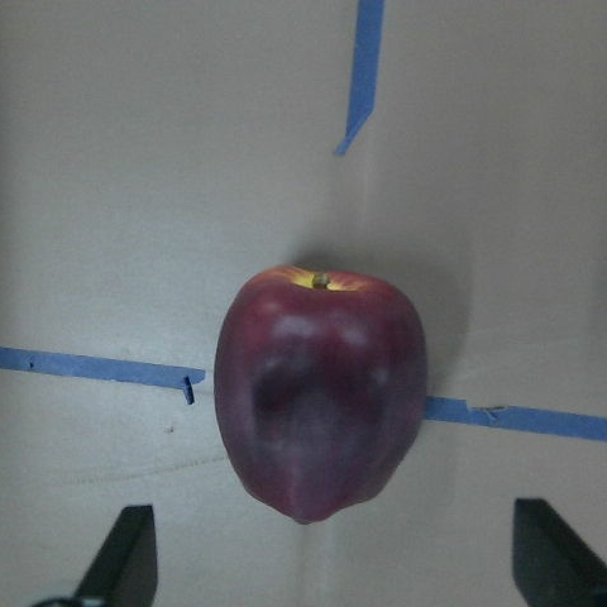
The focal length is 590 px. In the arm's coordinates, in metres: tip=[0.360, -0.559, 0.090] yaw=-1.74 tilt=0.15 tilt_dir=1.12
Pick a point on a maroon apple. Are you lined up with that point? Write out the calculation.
Maroon apple: pixel (320, 392)
Where the gripper would land: (337, 476)
Error right in the image: about -0.005 m
Error up in the image: about 0.028 m
Image right, in the arm's axes = (cos(yaw), sin(yaw)) = (cos(-1.74), sin(-1.74)) = (-0.168, -0.986)
Image up, in the arm's axes = (-sin(yaw), cos(yaw)) = (0.986, -0.168)
Move = error right * image right + error up * image up = -0.005 * (-0.168, -0.986) + 0.028 * (0.986, -0.168) = (0.028, 0.000) m
Goal = tip + move = (0.360, -0.559) + (0.028, 0.000) = (0.388, -0.559) m
Distance to move = sqrt(0.028^2 + 0.000^2) = 0.028 m
Lined up (within 0.02 m)? 0.028 >= 0.02, so no
